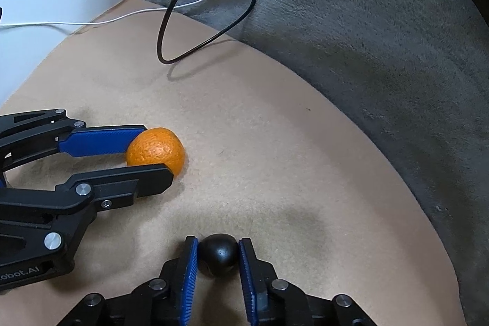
Q: With the gripper opened to 4 cm, will the dark round fruit at (218, 250) fit between the fingers? Write 1 for yes and 0 for no.
A: 1
